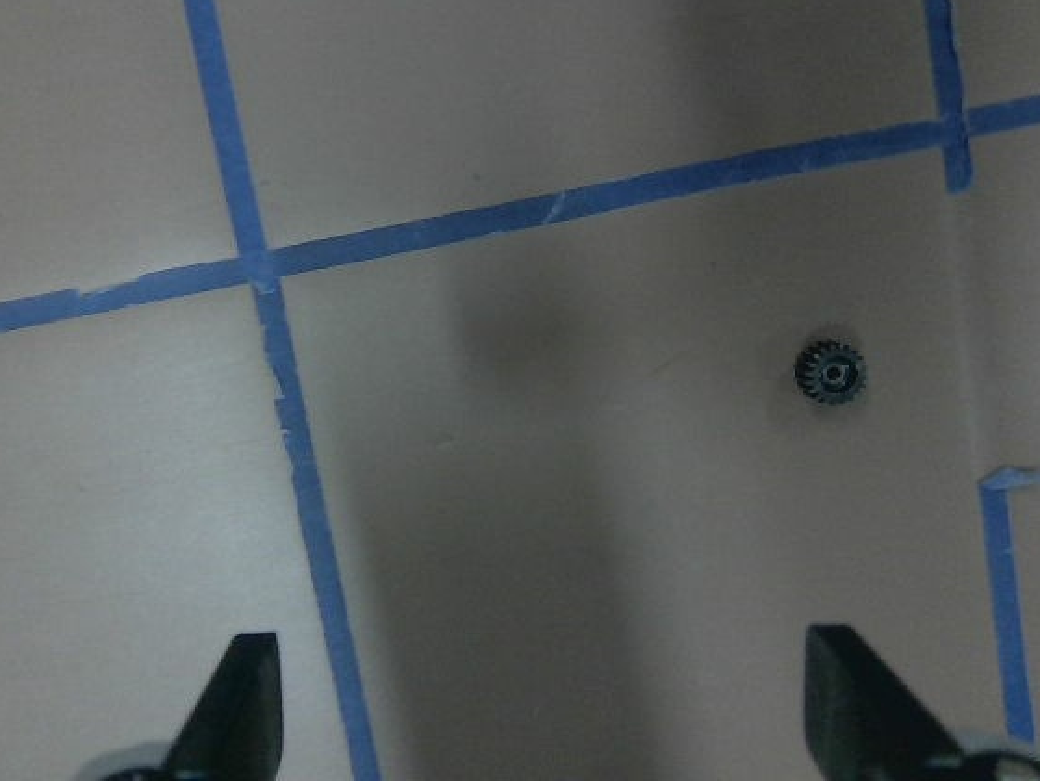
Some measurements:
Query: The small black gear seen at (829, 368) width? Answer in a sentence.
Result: From the image, the width of the small black gear seen at (829, 368) is estimated at 2.4 centimetres.
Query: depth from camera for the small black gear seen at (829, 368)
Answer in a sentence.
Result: Seen from the camera, the small black gear seen at (829, 368) lies at a depth of 30.0 centimetres.
